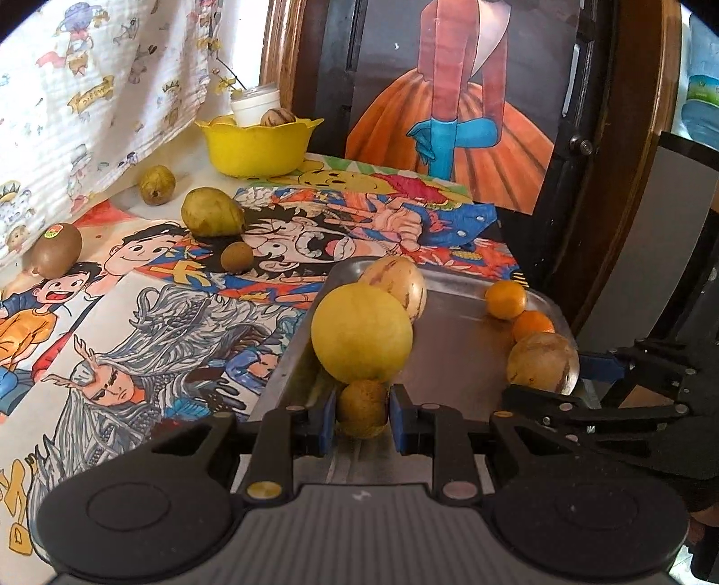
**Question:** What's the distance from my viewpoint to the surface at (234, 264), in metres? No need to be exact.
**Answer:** 0.27 m.

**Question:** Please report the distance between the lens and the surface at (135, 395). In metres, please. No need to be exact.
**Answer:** 0.15 m.

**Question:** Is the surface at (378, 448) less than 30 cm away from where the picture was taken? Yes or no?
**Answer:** Yes.

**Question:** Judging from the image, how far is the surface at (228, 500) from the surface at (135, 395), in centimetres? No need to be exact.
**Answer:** 14 cm.

